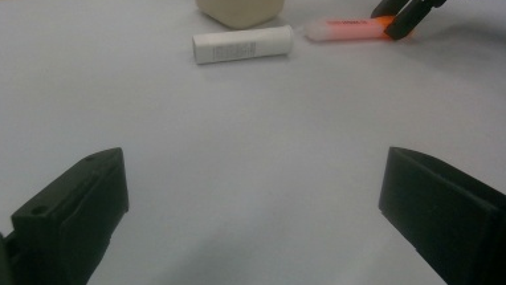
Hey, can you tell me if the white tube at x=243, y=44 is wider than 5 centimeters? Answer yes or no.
No.
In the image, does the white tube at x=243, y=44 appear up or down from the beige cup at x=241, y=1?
Down.
